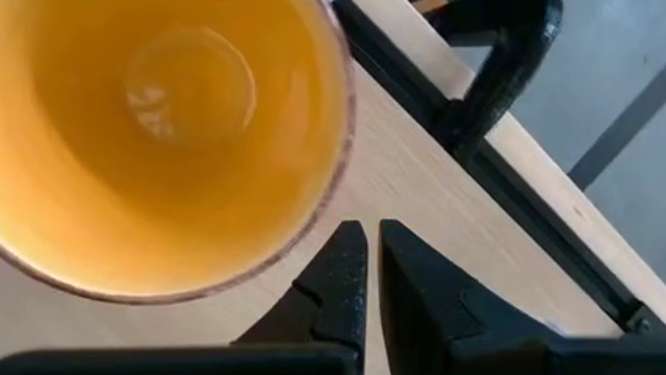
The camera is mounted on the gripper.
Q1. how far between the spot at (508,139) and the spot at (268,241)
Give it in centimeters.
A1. 19.1 cm.

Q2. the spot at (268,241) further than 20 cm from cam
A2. No.

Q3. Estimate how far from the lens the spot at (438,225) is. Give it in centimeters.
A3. 23.2 cm.

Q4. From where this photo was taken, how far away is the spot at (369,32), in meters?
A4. 0.231 m.

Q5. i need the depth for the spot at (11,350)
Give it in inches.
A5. 8.3 in.

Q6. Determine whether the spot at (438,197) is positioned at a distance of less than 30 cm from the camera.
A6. Yes.

